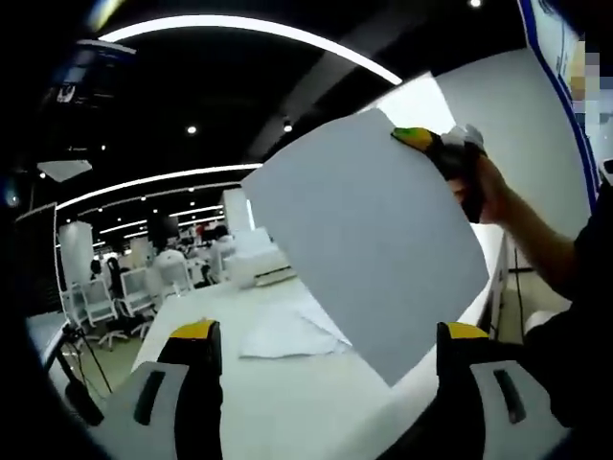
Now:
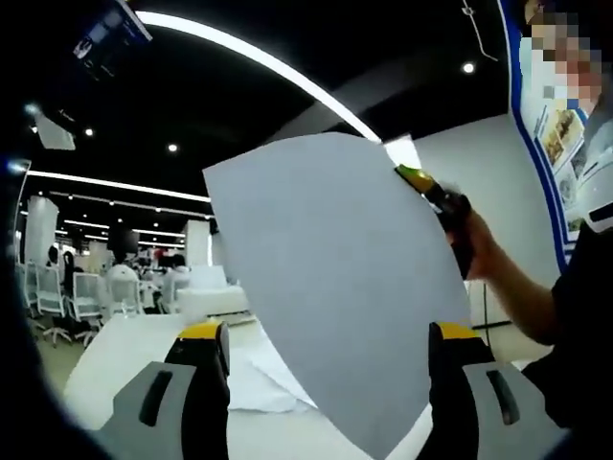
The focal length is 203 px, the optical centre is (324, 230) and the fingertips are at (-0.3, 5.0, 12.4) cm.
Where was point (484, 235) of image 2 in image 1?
[494, 178]
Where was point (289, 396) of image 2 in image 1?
[331, 338]
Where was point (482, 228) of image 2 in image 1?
[491, 171]
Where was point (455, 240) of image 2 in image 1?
[463, 186]
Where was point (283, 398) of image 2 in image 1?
[326, 341]
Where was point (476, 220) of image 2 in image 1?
[485, 164]
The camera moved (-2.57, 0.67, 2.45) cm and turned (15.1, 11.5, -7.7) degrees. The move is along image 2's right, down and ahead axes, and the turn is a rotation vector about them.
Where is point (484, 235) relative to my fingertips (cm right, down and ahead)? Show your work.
In image 1: (494, 178)
Lens distortion: too large to triangulate
Depth ≈ 21.0 cm
Right of the camera ≈ 21.5 cm
Down from the camera ≈ 0.7 cm
From the fingertips = (right, down, depth) - fingertips = (21.5, 0.7, 21.0) - (-0.3, 5.0, 12.4) = (21.8, -4.3, 8.6) cm
If I closed now, would that point be between the fingertips? no
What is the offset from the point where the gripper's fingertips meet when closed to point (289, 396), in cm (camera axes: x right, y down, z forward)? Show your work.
In image 1: (331, 338)
Lens distortion: too large to triangulate
Depth ≈ 24.9 cm
Right of the camera ≈ -5.8 cm
Down from the camera ≈ 27.7 cm
From the fingertips = (right, down, depth) - fingertips = (-5.8, 27.7, 24.9) - (-0.3, 5.0, 12.4) = (-5.5, 22.7, 12.5) cm
If I closed now, would that point be between the fingertips? no
